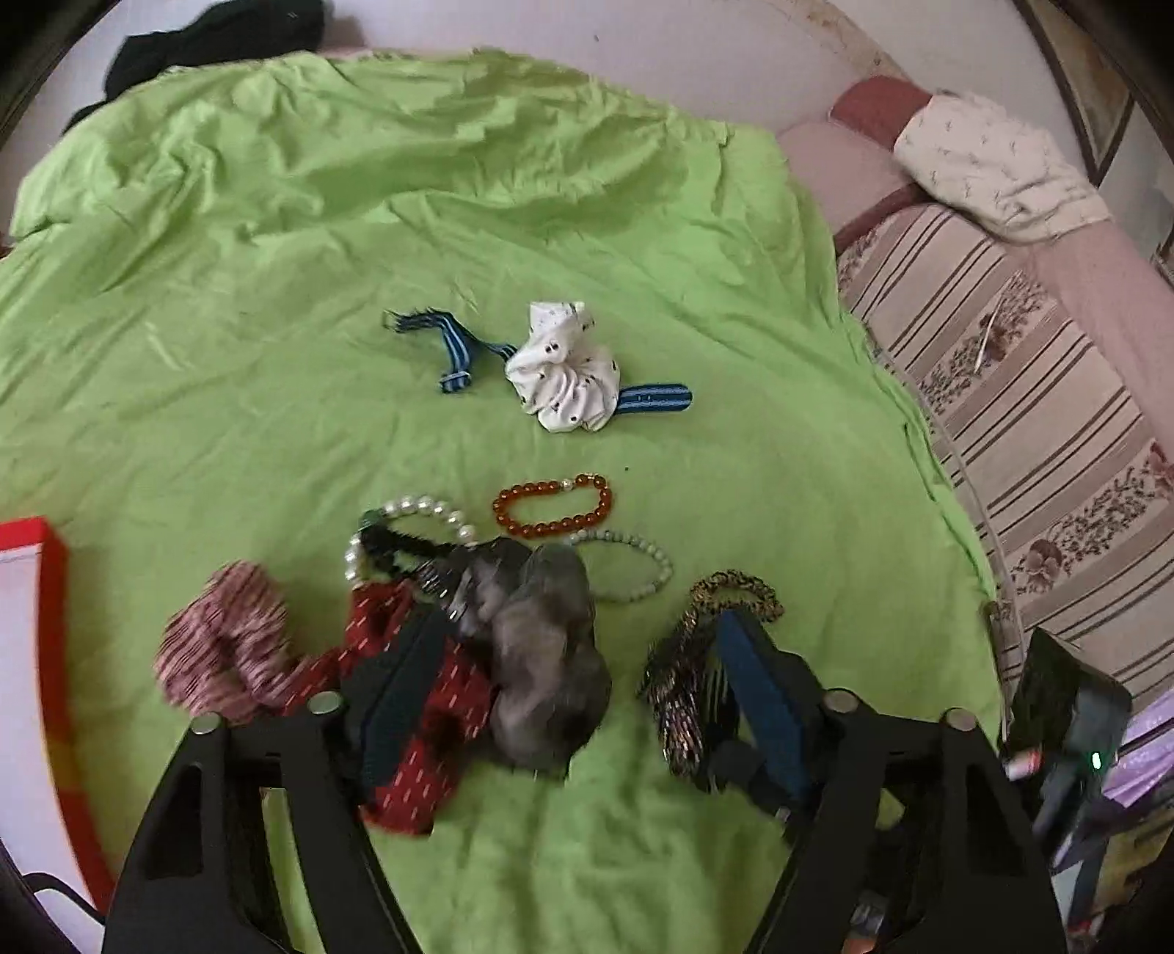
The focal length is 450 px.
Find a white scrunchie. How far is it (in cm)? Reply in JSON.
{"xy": [564, 379], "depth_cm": 27.0}
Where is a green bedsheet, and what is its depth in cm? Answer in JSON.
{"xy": [210, 398], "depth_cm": 20.0}
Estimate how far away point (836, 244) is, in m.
0.529
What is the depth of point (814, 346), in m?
0.426
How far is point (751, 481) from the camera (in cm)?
32.2
